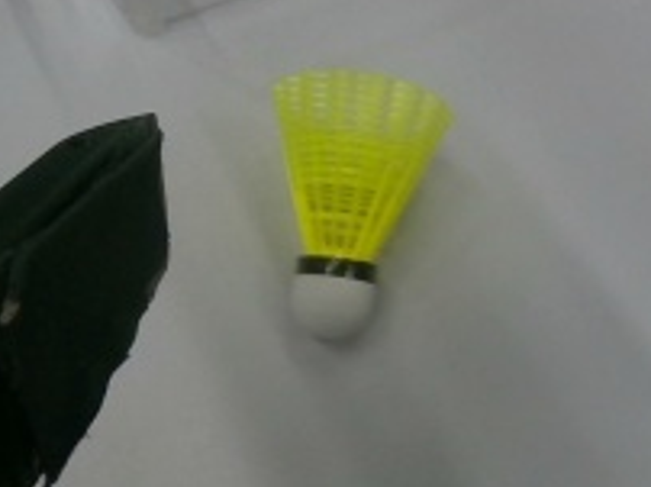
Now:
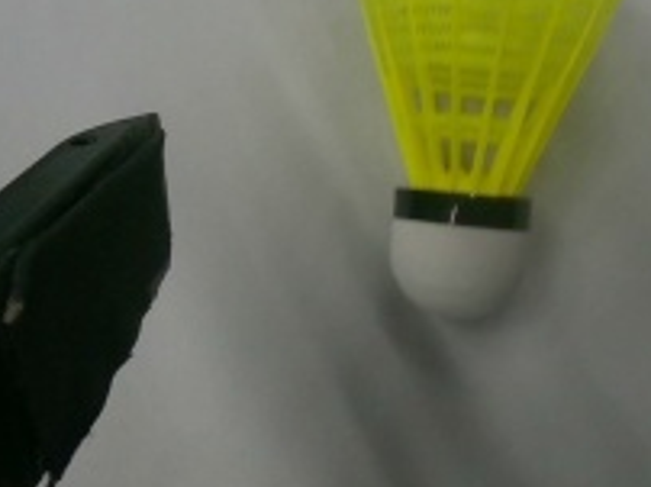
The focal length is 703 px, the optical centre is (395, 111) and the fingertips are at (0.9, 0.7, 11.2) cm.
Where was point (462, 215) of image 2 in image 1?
[337, 270]
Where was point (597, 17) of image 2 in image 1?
[416, 164]
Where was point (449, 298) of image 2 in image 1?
[329, 321]
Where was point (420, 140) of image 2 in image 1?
[313, 227]
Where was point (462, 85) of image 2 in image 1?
[340, 196]
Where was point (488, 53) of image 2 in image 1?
[355, 178]
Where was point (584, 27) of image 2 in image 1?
[408, 168]
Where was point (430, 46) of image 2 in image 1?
[322, 173]
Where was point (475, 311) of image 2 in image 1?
[346, 330]
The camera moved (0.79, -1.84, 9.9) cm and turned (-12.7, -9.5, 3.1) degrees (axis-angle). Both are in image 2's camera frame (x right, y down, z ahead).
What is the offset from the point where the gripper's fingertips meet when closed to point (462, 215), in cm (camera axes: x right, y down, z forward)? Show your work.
Match in image 1: (337, 270)
Lens distortion: small
Corrected for the turn = (337, 270) rotated by (12.7, 9.5, -3.1) degrees = (459, 111)
Disparity in y = 111 − 215 = -104 px
Pixels from centre = 111 − 111 = 0 px
Depth = (focal length × move down − pixels from centre × move ahead) / disparity = (703 × (-1.84) − 0 × 9.9) / (-104) = (-1293.52 − 0) / (-104) = -1293.52 / (-104) = 12.4 cm
Right of the camera = (x − centre x) × depth / focal length = (462 − 395) × 12.4 / 703 = 1.2 cm
Down from the camera = (y − centre y) × depth / focal length = (215 − 111) × 12.4 / 703 = 1.8 cm
From the fingertips = (right, down, depth) − fingertips = (1.2, 1.8, 12.4) − (0.9, 0.7, 11.2) = (0.3, 1.1, 1.2) cm
If I closed now, would that point be between the fingertips? maybe
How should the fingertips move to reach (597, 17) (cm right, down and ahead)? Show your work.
Match in image 1: (416, 164)
Lens distortion: small
Corrected for the turn = (416, 164) rotated by (12.7, 9.5, -3.1) degrees = (534, 2)
Disparity in x = 534 − 597 = -63 px
Pixels from centre = 534 − 395 = 139 px
Depth = (focal length × move right − pixels from centre × move ahead) / disparity = (703 × 0.79 − 139 × 9.9) / (-63) = (555.37 − 1376.1) / (-63) = -820.73 / (-63) = 13.0 cm
Right of the camera = (x − centre x) × depth / focal length = (597 − 395) × 13.0 / 703 = 3.7 cm
Down from the camera = (y − centre y) × depth / focal length = (17 − 111) × 13.0 / 703 = -1.7 cm
From the fingertips = (right, down, depth) − fingertips = (3.7, -1.7, 13.0) − (0.9, 0.7, 11.2) = (2.8, -2.4, 1.8) cm
If I closed now, would that point be between the fingertips? no
